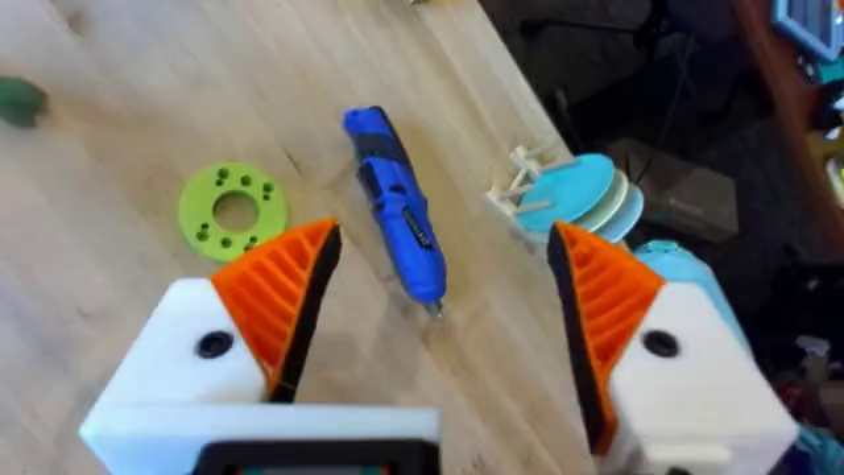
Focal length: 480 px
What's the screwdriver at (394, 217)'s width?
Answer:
approx. 56 mm
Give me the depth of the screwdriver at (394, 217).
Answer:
approx. 470 mm
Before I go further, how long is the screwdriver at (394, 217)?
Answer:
approx. 219 mm
